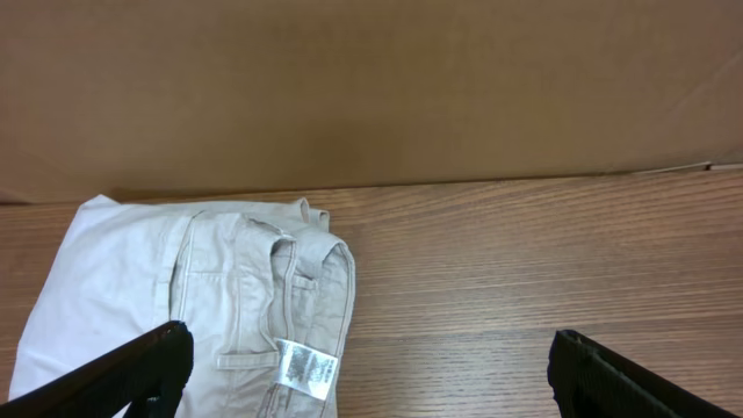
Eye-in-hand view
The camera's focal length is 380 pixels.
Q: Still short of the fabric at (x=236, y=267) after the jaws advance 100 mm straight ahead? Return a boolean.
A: true
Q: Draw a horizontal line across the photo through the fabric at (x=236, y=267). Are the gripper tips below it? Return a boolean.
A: True.
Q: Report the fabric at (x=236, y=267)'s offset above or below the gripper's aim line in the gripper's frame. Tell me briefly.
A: Go 119 mm down.
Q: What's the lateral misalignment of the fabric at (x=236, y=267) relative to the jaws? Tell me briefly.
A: 120 mm to the left, more or less.
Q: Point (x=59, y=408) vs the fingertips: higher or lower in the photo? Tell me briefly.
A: Point (x=59, y=408) is lower in the photo.
